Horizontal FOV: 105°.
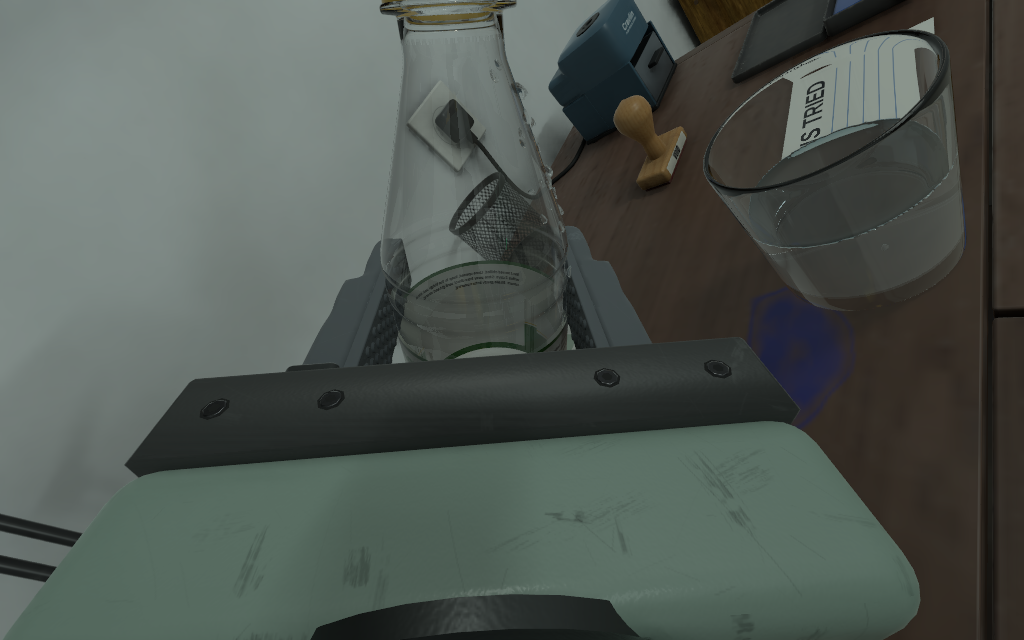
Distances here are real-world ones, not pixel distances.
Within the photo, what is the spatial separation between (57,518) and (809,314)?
0.541 meters

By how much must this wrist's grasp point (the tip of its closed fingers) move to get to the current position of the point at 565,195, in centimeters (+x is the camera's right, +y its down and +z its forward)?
(8.1, -13.3, 34.7)

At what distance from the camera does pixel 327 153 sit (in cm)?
43.4

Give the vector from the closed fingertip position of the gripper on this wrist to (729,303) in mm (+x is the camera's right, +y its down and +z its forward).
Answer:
(147, 16, 83)

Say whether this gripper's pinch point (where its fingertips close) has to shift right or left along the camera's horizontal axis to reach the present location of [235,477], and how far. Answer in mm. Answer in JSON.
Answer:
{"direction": "left", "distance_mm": 29}

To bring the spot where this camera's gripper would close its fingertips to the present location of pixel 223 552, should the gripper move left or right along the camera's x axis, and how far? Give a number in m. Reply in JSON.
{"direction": "left", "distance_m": 0.024}

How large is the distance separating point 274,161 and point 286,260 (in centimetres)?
10.1

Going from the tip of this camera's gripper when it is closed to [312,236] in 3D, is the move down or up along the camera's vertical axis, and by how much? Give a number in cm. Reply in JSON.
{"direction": "up", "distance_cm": 6.2}

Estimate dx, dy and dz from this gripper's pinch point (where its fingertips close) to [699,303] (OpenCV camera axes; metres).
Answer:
(0.136, 0.016, 0.099)

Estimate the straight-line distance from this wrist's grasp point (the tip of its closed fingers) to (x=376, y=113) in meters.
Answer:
0.404

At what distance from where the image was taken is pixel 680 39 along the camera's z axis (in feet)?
2.869

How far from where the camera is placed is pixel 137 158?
343 mm

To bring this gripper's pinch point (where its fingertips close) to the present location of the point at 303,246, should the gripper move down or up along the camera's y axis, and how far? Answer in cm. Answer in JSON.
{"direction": "up", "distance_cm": 5.1}

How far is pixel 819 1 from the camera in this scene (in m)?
0.347

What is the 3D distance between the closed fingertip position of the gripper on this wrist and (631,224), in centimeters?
24.8

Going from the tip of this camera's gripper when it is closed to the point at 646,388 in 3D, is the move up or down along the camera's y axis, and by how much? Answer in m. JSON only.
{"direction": "down", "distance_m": 0.039}

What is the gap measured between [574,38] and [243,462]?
0.542 metres

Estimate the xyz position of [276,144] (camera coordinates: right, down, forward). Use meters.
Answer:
(-0.241, -0.180, 0.405)

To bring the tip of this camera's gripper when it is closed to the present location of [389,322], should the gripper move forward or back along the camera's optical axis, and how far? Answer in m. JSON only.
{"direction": "back", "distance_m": 0.035}

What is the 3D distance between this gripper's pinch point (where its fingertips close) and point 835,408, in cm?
17.0
